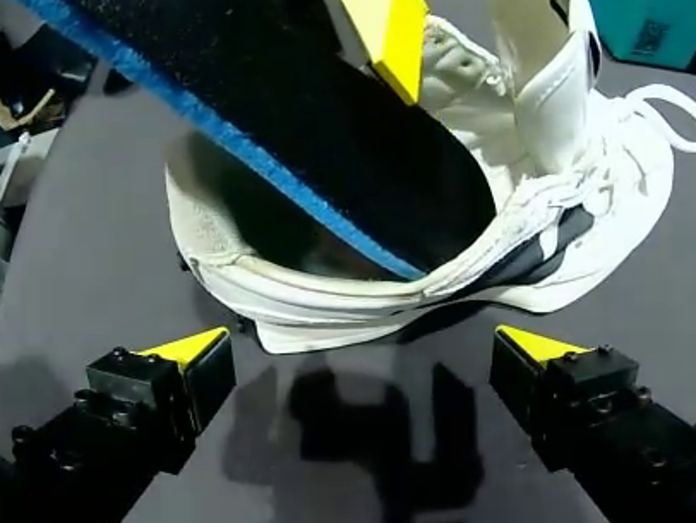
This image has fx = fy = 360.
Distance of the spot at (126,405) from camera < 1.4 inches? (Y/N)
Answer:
N.
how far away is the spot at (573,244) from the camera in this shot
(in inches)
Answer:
Around 5.9 inches.
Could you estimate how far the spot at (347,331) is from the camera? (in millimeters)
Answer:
Around 177 millimeters.
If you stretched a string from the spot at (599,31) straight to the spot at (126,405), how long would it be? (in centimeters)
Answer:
Around 46.5 centimeters.
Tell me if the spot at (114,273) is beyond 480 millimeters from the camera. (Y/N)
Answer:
N.
